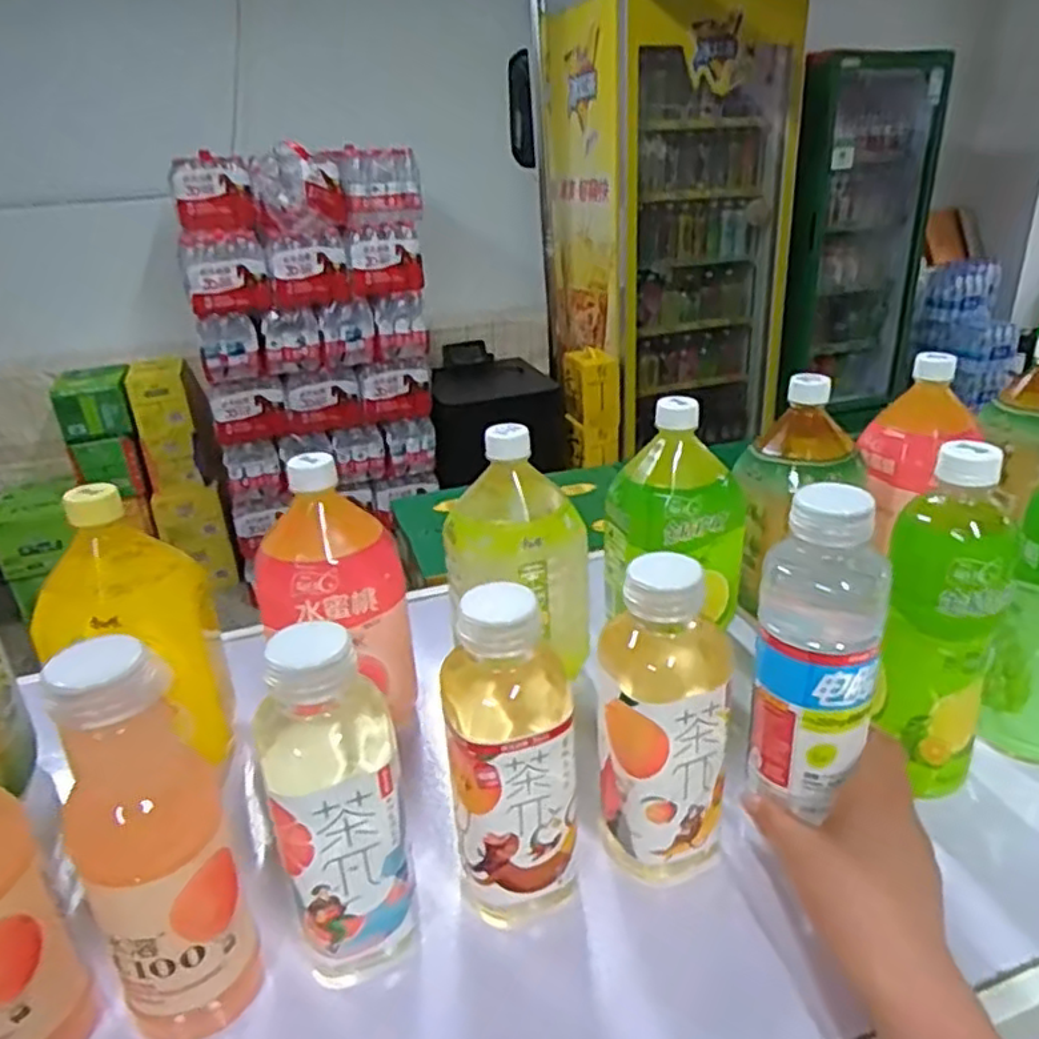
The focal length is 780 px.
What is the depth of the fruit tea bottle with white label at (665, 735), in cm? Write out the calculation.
Edge pixels: (663, 552), (663, 879)
Real size ~ 17.9 cm
Size in the image = 879 - 552 = 327 px
Depth = focal length * real size / size in the image = 780 * 17.9 / 327 = 42.7 cm
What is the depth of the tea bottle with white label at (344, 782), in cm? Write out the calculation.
Edge pixels: (296, 623), (367, 978)
Real size ~ 17.8 cm
Size in the image = sqrt((367 - 296)**2 + (978 - 623)**2) = 362 px
Depth = focal length * real size / size in the image = 780 * 17.8 / 362 = 38.4 cm
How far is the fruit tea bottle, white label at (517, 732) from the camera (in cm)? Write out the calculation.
Edge pixels: (488, 583), (525, 919)
Real size ~ 17.5 cm
Size in the image = sqrt((525 - 488)**2 + (919 - 583)**2) = 338 px
Depth = focal length * real size / size in the image = 780 * 17.5 / 338 = 40.4 cm
